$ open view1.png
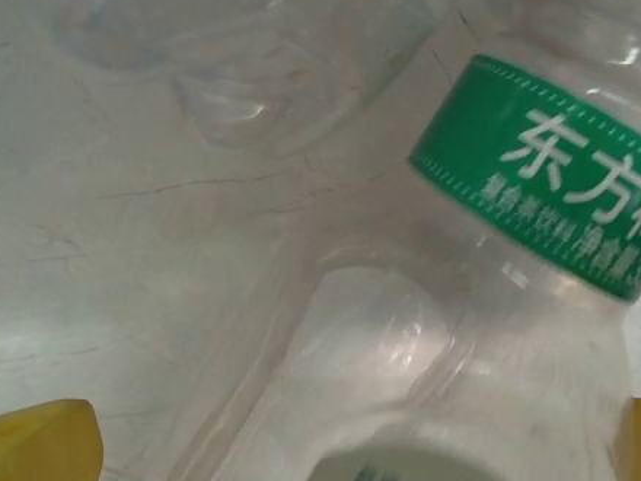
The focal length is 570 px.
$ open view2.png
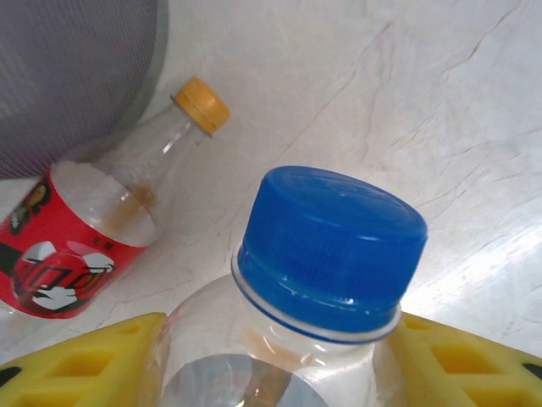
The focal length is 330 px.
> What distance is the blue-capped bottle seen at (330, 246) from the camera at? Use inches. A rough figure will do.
3
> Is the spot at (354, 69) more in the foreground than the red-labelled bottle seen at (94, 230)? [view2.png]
No.
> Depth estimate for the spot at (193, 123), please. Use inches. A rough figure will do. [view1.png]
4
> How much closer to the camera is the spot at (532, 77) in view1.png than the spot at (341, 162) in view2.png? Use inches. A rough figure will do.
6
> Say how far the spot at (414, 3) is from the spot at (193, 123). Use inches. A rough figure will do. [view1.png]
2
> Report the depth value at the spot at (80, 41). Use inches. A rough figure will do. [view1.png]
4
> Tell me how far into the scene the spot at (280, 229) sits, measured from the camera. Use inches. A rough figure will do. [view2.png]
3
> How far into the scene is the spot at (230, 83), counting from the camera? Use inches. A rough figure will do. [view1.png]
4
